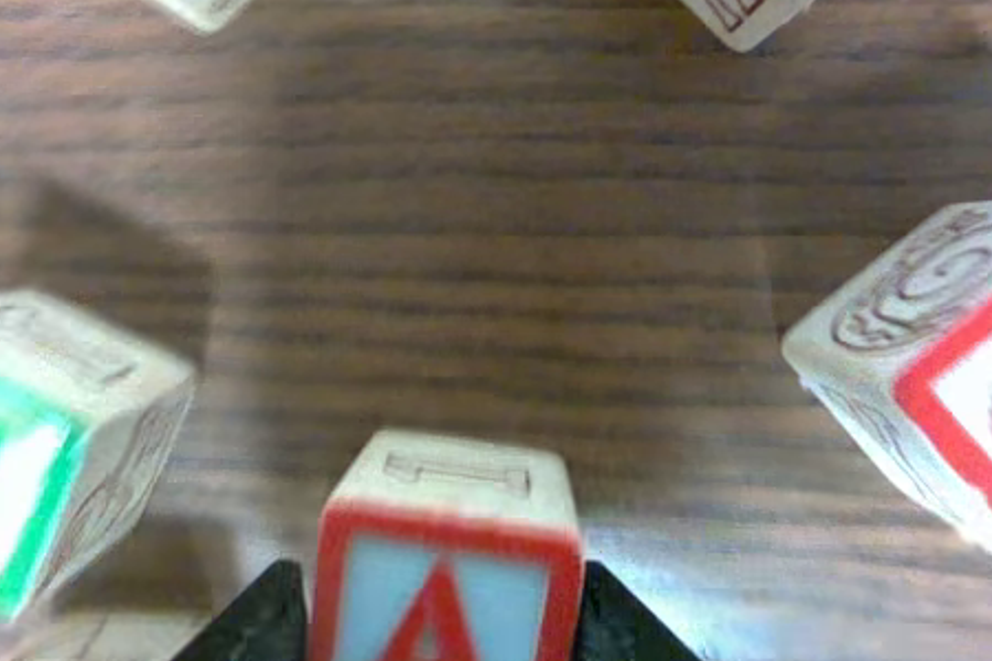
Q1. Is the cube at pixel (14, 413) to the gripper's left or to its right?
A. left
B. right
A1. A.

Q2. In the wrist view, how should the gripper be shifted to sit in line with the block at pixel (450, 527)?
A. right: 0.3 centimeters, down: 2.1 centimeters
B. right: 0.3 centimeters, up: 2.1 centimeters
A2. B.

Q3. From this vantage point, how far off is the block at pixel (450, 527)?
A. 7.7 centimeters
B. 12.4 centimeters
C. 19.8 centimeters
D. 31.8 centimeters
A3. A.

